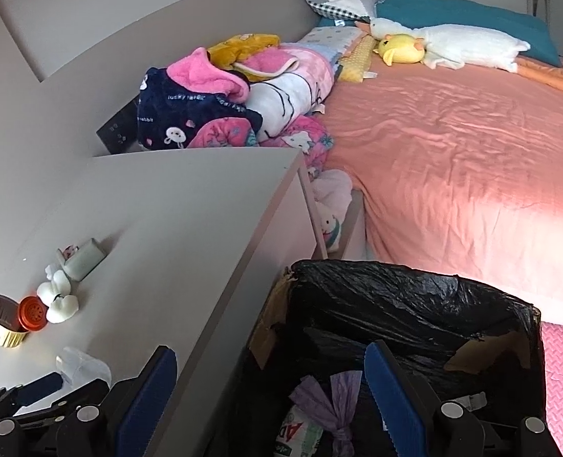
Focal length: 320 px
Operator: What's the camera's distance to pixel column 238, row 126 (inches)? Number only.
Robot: 21.8
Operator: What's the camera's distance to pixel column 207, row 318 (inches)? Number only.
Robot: 10.2
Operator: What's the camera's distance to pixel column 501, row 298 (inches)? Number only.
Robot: 10.7
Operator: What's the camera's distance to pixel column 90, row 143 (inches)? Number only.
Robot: 23.1
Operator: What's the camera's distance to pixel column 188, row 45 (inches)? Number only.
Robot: 30.9
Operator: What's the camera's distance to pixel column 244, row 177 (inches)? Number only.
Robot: 14.8
